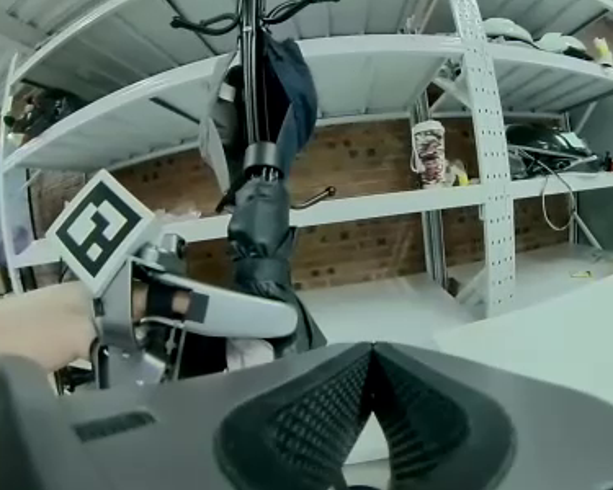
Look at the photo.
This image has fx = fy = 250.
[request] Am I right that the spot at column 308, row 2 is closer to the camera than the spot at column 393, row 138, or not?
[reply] yes
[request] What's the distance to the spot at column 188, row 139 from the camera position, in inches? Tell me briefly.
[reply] It's about 47.6in away.
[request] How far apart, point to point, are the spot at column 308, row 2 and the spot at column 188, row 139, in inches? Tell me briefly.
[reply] The distance is about 42.9in.
